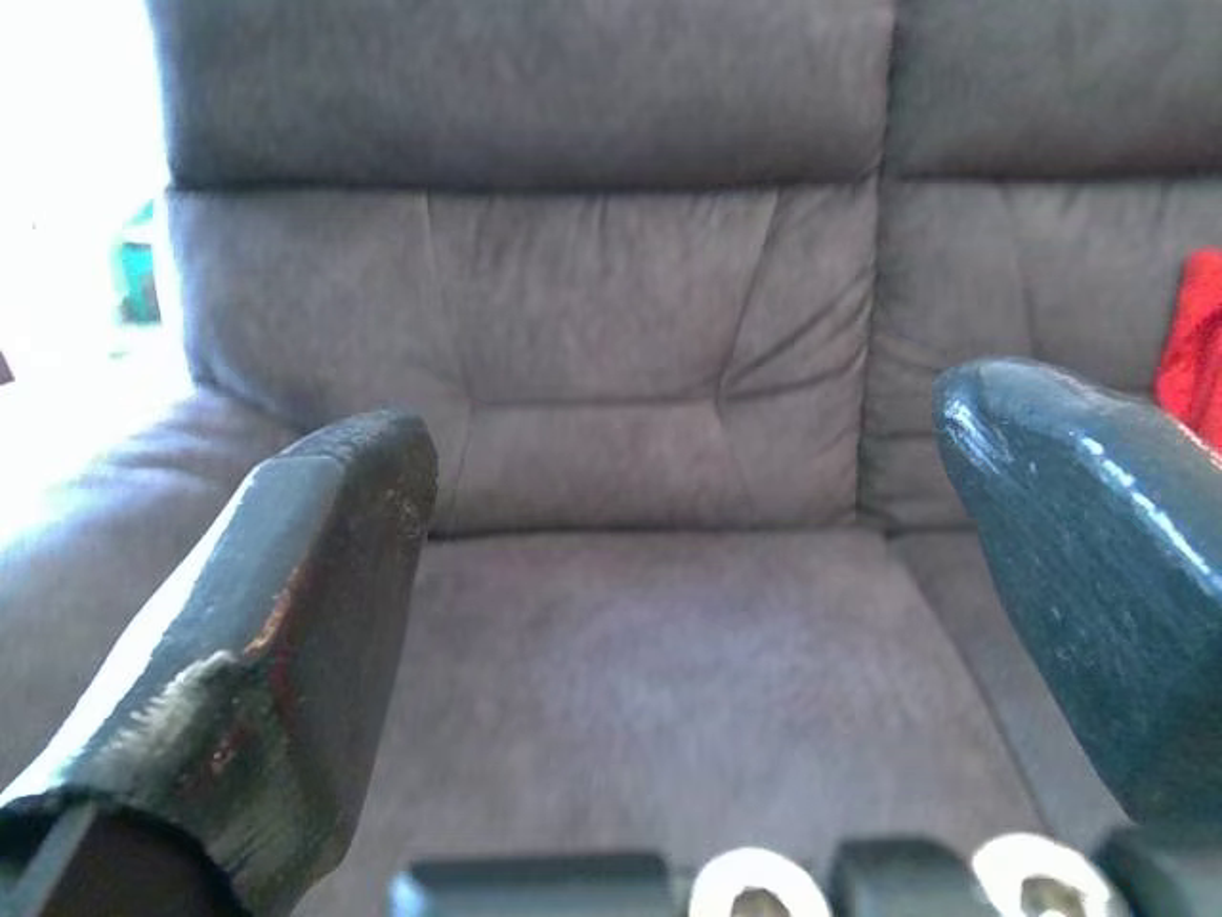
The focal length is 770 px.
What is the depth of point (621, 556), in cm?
66.7
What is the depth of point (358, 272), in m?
0.674
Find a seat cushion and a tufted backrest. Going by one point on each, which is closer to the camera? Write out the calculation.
Seat cushion: at (684, 696), depth: about 50.8 cm
Tufted backrest: at (566, 228), depth: about 68.0 cm
Compare the depths: 50.8 < 68.0
Closer: seat cushion
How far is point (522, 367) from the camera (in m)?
0.682
